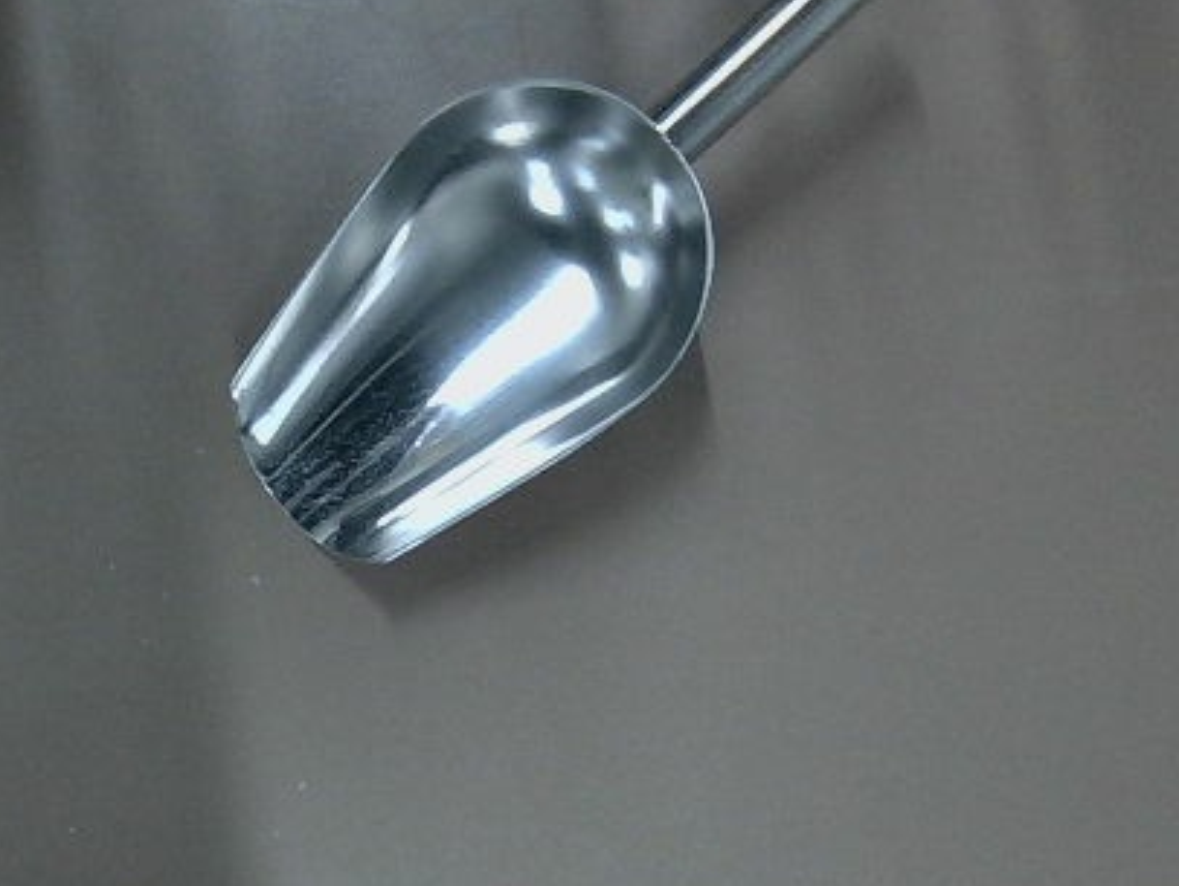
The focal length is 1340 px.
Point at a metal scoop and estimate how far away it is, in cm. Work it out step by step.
Position in the image: (506, 289)
Opposite edges: (500, 88), (707, 295)
Apparent size = sqrt((707 - 500)^2 + (295 - 88)^2) = 293 px
Actual size: about 8.0 cm
Distance = focal length * actual size / apparent size = 1340 * 8.0 / 293 = 36.6 cm
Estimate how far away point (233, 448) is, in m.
0.405
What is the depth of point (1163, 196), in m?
0.395
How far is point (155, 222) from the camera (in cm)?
40.9
